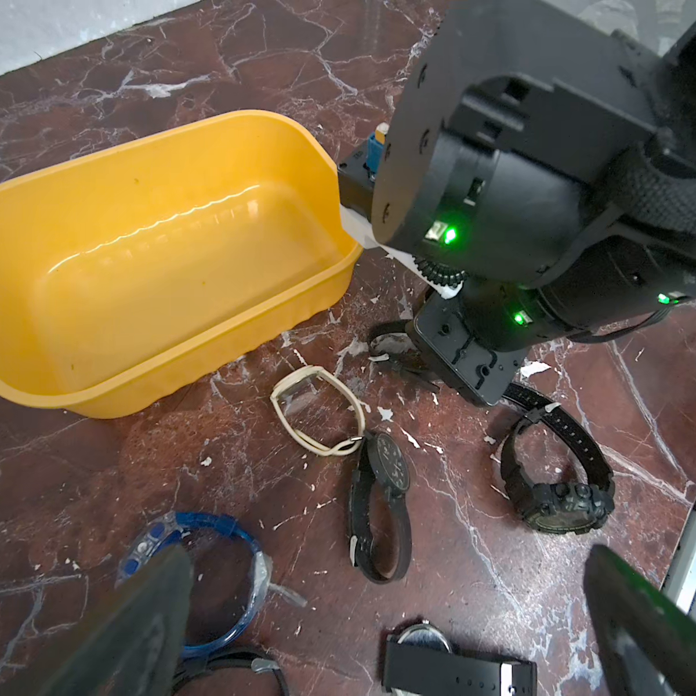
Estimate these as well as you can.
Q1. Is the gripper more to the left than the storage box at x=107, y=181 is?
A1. No.

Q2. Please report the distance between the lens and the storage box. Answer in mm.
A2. About 285 millimetres.

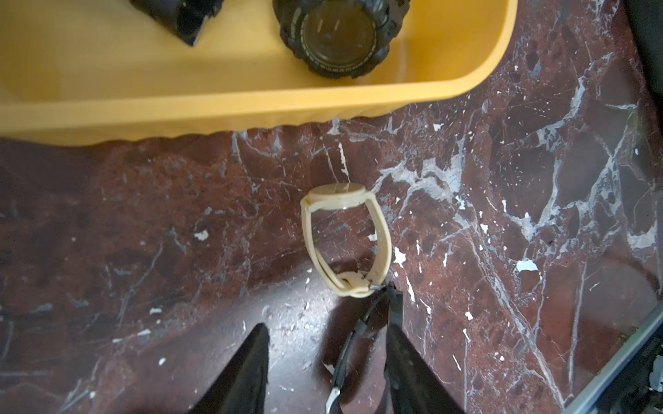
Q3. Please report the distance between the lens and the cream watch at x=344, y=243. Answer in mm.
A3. About 153 millimetres.

